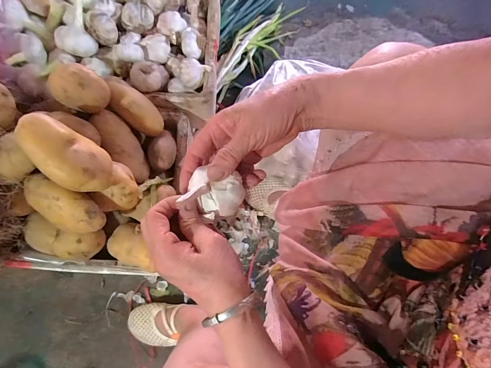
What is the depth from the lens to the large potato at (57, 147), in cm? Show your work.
Opposite edges: (15, 127), (111, 185)
Real size parallel to the image plane ≈ 14.9 cm
Apparent size = √((111 − 15)² + (185 − 127)²) = 112 px
Focal length ≈ 290 px
Depth = focal length × real size ÷ apparent size = 290 × 14.9 ÷ 112 = 38.6 cm
